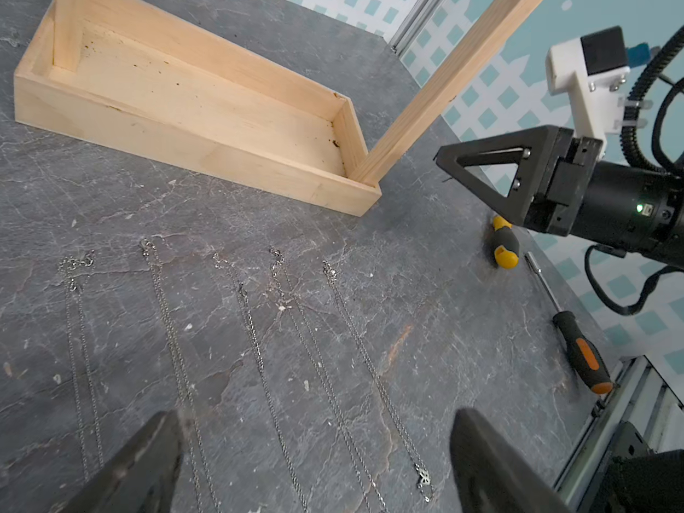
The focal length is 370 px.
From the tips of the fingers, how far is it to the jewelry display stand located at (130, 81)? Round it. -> approx. 33 centimetres
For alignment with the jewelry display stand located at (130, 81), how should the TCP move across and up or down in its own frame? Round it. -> 16 centimetres left, 5 centimetres up
